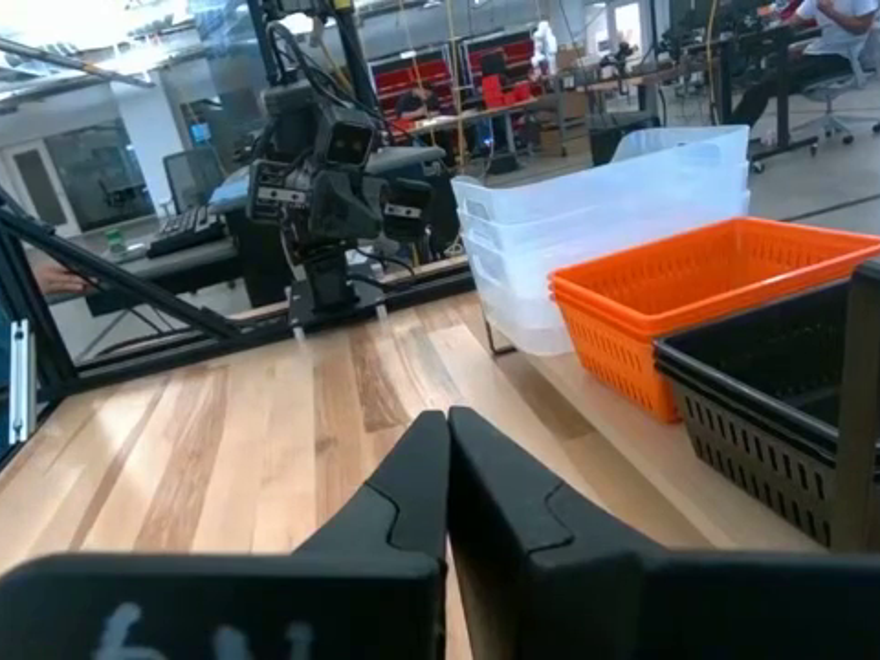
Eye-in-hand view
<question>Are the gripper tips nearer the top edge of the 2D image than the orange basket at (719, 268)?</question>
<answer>no</answer>
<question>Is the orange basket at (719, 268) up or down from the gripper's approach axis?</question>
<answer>down</answer>
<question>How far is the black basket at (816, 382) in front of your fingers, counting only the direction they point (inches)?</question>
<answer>approx. 9 in</answer>
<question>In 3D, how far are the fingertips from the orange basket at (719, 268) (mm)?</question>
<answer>approx. 406 mm</answer>
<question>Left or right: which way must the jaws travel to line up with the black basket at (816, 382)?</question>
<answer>right</answer>
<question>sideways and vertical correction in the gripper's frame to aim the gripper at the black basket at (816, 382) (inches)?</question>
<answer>10 in right, then 4 in down</answer>
